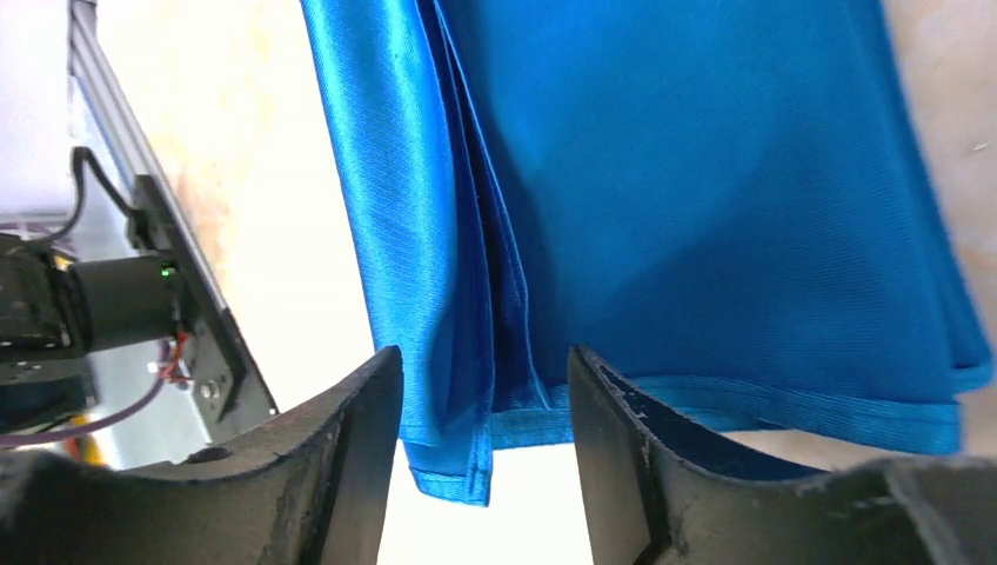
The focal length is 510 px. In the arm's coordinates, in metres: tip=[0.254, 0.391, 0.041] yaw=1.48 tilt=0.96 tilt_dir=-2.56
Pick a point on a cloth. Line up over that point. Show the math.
Cloth: at (635, 175)
Spot straight below the gripper: (528, 341)
Offset right in the image ≈ 0.032 m
Offset up in the image ≈ 0.052 m
Image right, in the arm's axes = (cos(yaw), sin(yaw)) = (cos(1.48), sin(1.48)) = (0.091, 0.996)
Image up, in the arm's axes = (-sin(yaw), cos(yaw)) = (-0.996, 0.091)
Move = offset right · image right + offset up · image up = 0.032 · (0.091, 0.996) + 0.052 · (-0.996, 0.091) = (-0.049, 0.037) m
Goal = tip + move = (0.254, 0.391) + (-0.049, 0.037) = (0.205, 0.428) m
Length of the move = √((-0.049)² + 0.037²) = 0.061 m
Lined up already (within 0.02 m)? 0.061 ≥ 0.02, so no
